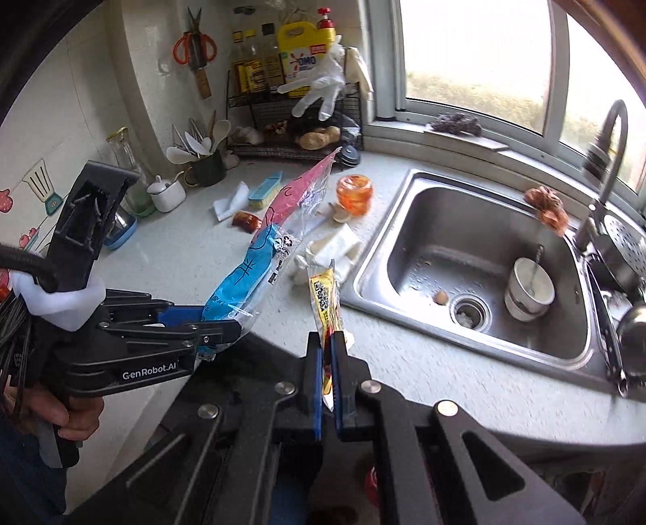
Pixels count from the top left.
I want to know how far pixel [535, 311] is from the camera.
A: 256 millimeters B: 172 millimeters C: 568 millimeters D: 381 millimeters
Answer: D: 381 millimeters
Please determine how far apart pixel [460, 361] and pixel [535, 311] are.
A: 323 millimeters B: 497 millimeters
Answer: A: 323 millimeters
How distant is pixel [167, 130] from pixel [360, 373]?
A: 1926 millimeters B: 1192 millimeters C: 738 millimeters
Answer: C: 738 millimeters
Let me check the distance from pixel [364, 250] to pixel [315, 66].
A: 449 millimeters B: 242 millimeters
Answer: A: 449 millimeters
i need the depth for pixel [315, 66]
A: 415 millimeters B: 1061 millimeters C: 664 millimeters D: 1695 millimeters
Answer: A: 415 millimeters
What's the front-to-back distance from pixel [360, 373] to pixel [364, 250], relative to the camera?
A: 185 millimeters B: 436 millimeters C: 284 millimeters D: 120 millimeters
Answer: C: 284 millimeters
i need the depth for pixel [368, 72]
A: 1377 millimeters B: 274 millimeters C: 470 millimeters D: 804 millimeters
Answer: C: 470 millimeters
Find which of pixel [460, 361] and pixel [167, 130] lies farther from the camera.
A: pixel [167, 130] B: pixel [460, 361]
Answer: A: pixel [167, 130]
